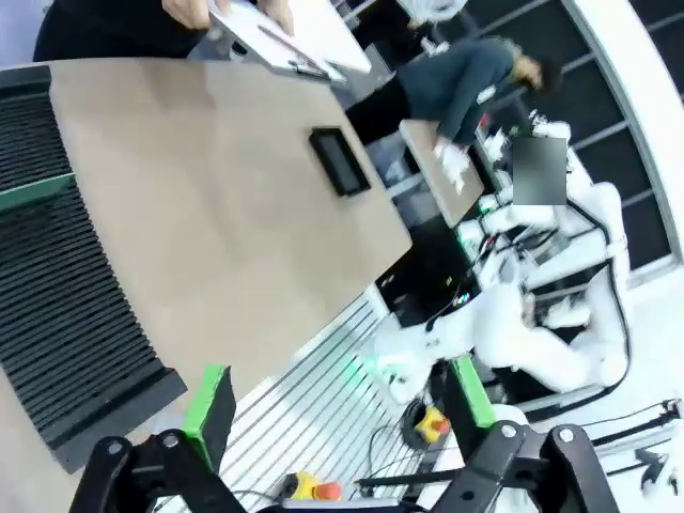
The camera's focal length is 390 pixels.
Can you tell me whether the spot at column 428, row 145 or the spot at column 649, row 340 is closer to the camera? spot at column 428, row 145
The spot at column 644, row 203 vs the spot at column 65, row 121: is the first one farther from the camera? yep
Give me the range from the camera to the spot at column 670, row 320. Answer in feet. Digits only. 9.6
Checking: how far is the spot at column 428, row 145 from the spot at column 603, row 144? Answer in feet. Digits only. 9.5
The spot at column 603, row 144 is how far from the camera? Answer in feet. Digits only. 11.4
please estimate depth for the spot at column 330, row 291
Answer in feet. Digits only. 2.5
